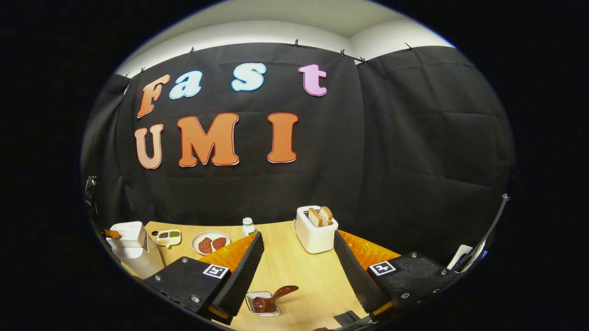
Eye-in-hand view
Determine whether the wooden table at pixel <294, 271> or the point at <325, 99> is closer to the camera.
The wooden table at pixel <294, 271>

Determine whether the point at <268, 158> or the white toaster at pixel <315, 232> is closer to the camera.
The white toaster at pixel <315, 232>

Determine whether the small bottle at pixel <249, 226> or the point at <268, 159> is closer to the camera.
The small bottle at pixel <249, 226>

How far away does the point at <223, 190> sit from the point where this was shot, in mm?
731 millimeters

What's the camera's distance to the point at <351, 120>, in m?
0.794 meters

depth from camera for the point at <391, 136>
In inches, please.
25.4 inches

